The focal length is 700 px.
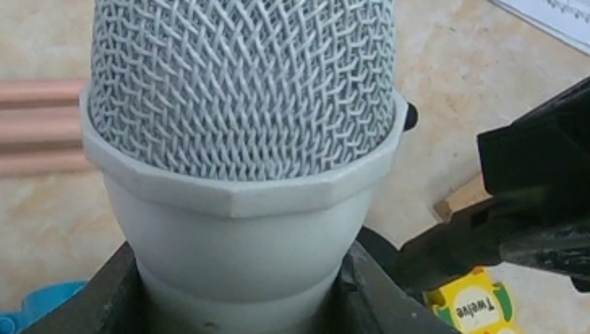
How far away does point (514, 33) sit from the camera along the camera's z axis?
1.818 ft

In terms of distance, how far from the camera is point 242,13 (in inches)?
3.37

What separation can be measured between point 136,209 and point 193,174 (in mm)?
13

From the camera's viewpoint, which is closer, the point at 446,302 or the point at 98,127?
the point at 98,127

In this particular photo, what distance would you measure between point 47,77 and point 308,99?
1.215 ft

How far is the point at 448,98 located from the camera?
51.0cm

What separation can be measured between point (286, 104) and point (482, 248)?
19.1 cm

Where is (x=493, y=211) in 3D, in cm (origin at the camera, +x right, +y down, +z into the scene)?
(6.8, 1.5, 24.6)

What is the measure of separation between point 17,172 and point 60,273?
0.063 meters

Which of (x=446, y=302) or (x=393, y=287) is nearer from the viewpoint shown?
(x=393, y=287)

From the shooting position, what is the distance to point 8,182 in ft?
1.283

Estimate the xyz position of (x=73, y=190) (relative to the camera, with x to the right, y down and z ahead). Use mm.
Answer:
(-129, 14, 400)

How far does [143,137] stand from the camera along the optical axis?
0.090m

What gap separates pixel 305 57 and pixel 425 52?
447 mm

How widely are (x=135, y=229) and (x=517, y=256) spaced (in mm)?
169

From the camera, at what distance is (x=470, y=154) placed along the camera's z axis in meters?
0.497

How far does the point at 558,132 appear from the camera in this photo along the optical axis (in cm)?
21.2

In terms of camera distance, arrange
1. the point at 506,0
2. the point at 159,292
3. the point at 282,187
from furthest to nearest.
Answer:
the point at 506,0 > the point at 159,292 > the point at 282,187

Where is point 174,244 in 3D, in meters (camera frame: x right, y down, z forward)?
(-0.017, 0.011, 0.098)

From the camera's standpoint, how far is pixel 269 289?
104 mm

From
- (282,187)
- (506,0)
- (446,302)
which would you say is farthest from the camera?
(506,0)

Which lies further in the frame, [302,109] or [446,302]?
[446,302]

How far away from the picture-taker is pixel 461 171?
488 millimetres
